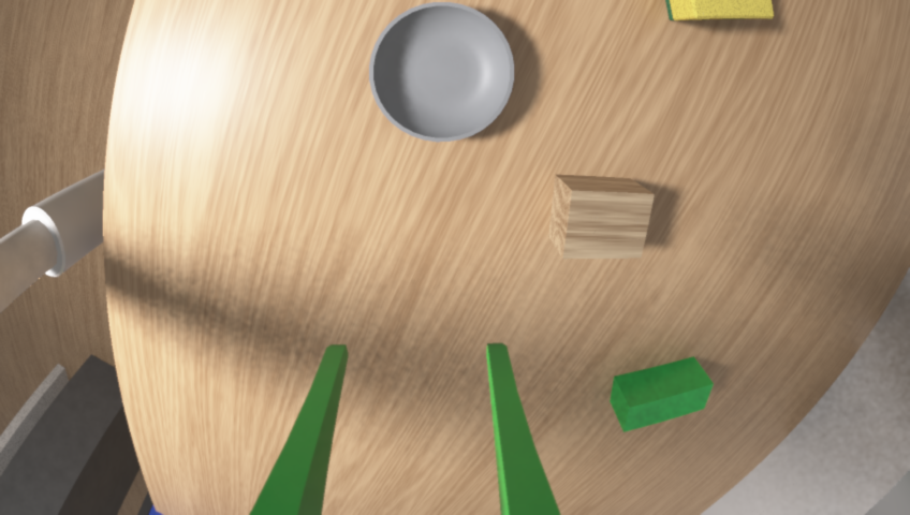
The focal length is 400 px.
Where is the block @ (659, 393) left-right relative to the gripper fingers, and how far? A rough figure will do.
Right 24 centimetres
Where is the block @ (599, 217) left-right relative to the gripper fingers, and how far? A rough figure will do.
Right 12 centimetres
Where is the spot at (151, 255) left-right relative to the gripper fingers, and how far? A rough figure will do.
Left 29 centimetres
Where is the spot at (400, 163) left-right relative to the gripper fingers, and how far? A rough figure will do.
Left 3 centimetres
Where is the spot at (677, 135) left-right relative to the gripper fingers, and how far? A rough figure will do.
Right 21 centimetres
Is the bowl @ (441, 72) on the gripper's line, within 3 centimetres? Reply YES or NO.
NO
